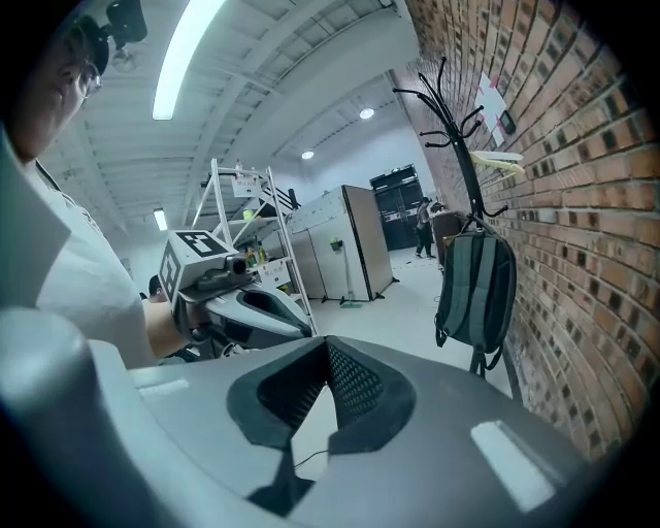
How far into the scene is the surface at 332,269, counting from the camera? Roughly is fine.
9 feet
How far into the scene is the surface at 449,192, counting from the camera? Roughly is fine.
8 feet
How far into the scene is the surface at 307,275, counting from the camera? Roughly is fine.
10 feet
